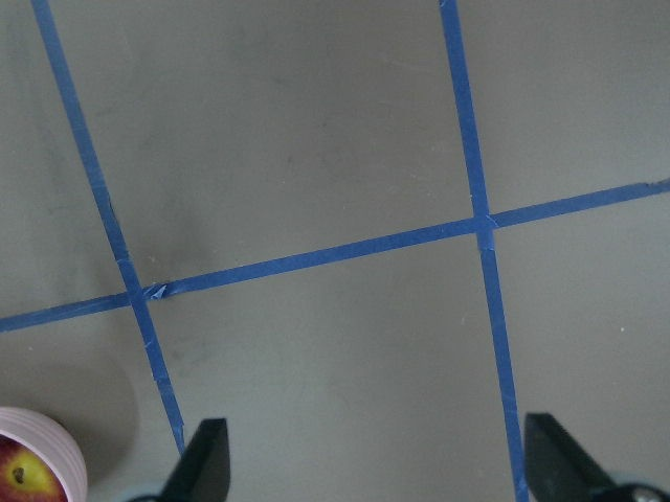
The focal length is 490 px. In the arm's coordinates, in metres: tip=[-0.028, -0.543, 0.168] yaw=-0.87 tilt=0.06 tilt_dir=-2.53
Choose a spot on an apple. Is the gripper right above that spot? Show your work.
Apple: at (28, 480)
Where the gripper would land: (358, 296)
Offset right in the image ≈ -0.213 m
Offset up in the image ≈ -0.107 m
Image right, in the arm's axes = (cos(yaw), sin(yaw)) = (cos(-0.87), sin(-0.87)) = (0.645, -0.764)
Image up, in the arm's axes = (-sin(yaw), cos(yaw)) = (0.764, 0.645)
Move = offset right * image right + offset up * image up = -0.213 * (0.645, -0.764) + (-0.107) * (0.764, 0.645) = (-0.219, 0.094) m
Target = tip + move = (-0.028, -0.543) + (-0.219, 0.094) = (-0.247, -0.449) m
Length of the move = sqrt((-0.219)^2 + 0.094^2) = 0.238 m
Lined up (within 0.02 m)? 0.238 >= 0.02, so no
